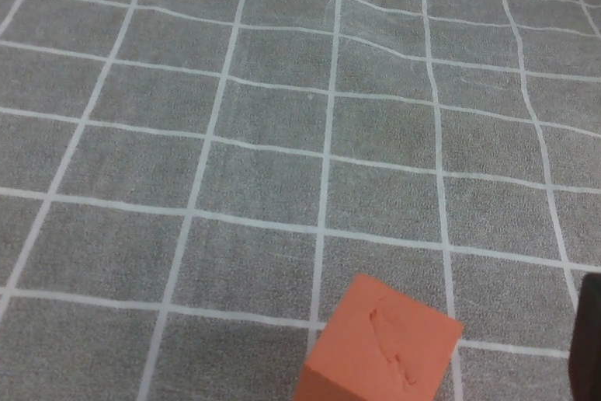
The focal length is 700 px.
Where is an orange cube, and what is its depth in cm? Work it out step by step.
Location: (376, 355)
Edge pixels: (315, 342), (436, 391)
Size in pixels = √((436 − 315)² + (391 − 342)²) = 131 px
Physical size ≈ 3.4 cm
Distance from the camera = focal length × physical size ÷ size in pixels = 700 × 3.4 ÷ 131 = 18.2 cm
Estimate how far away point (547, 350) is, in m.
0.239
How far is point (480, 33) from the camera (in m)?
0.373
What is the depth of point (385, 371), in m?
0.183
